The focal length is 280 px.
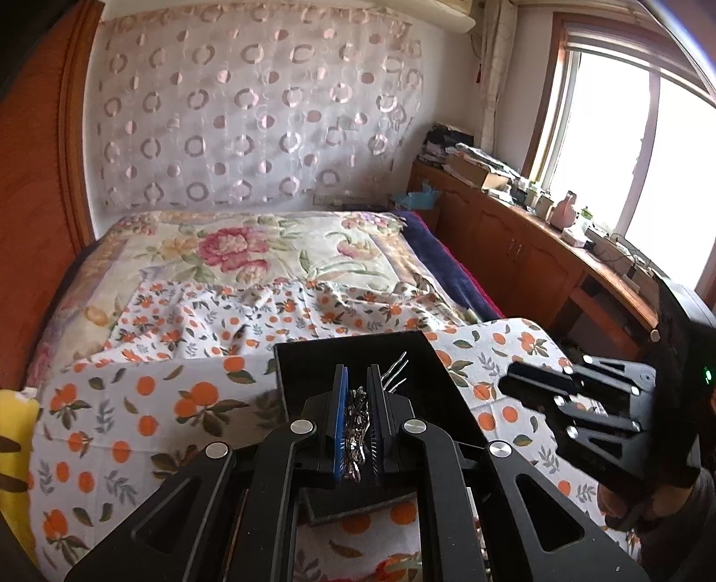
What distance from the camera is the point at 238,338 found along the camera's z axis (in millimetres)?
573

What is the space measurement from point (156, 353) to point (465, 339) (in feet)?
1.65

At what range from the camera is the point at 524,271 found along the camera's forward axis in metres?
1.22

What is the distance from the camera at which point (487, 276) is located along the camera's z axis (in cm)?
146.8

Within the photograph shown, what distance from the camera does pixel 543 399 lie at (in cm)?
14.1

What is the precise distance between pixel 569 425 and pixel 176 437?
0.905 ft

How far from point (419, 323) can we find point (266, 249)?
0.58m

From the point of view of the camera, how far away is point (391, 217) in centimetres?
131.0

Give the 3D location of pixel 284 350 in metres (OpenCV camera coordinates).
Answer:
(-0.054, 0.034, 0.195)

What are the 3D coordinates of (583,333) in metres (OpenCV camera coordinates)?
(1.337, 0.171, 1.217)

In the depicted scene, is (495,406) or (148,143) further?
(148,143)

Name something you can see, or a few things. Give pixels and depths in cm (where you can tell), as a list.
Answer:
- wooden sideboard [537, 250]: 113.0 cm
- silver hair comb [355, 425]
- floral quilt [251, 246]: 89.7 cm
- black felt jewelry box [420, 353]: 22.9 cm

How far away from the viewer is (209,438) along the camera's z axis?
0.18 metres

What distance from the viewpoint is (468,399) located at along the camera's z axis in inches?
9.91

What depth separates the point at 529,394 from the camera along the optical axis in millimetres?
150

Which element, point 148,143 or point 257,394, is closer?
point 257,394

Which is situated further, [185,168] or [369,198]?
[369,198]

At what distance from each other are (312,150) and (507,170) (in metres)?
1.28
